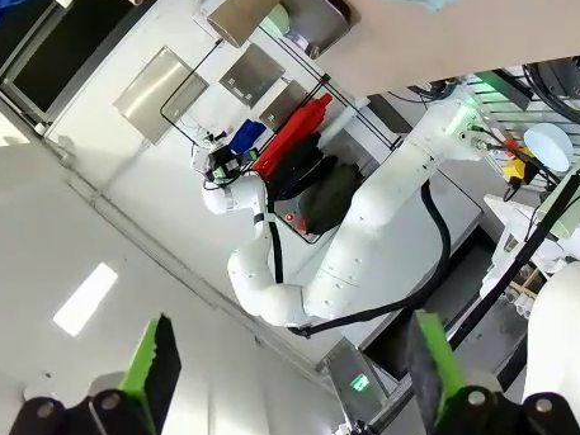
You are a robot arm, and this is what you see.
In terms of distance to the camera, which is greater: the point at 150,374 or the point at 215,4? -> The point at 215,4.
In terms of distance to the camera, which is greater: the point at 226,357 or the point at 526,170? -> The point at 226,357.
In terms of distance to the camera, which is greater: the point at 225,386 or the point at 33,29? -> The point at 33,29.
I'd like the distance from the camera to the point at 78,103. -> ~3.99 m.
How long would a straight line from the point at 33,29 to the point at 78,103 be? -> ~0.94 m.
